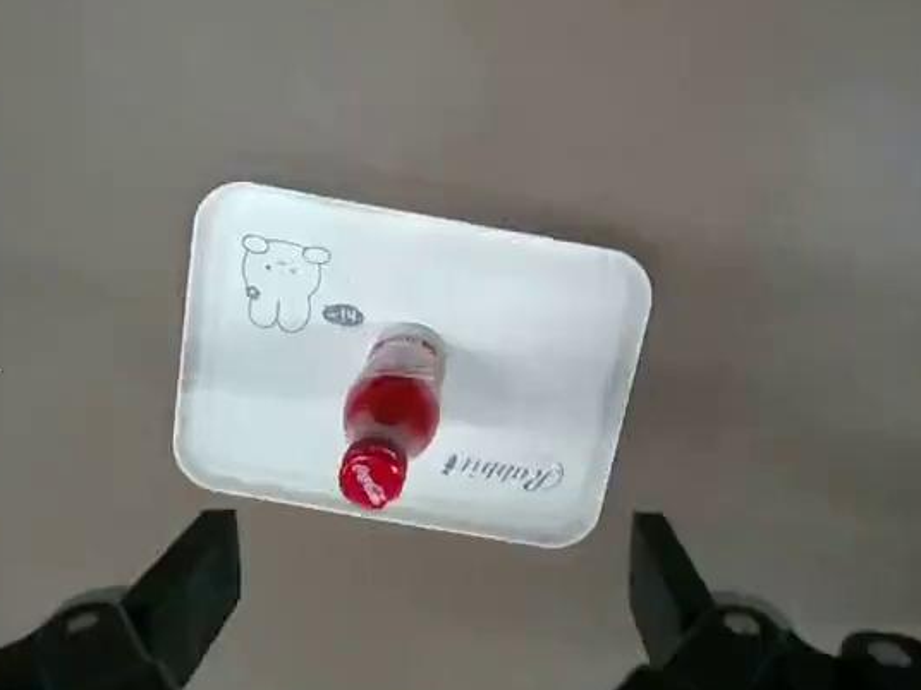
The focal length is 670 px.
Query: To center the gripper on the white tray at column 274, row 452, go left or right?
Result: Left
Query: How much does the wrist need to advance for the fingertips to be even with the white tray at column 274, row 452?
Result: 313 millimetres
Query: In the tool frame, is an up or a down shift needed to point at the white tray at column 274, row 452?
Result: Down
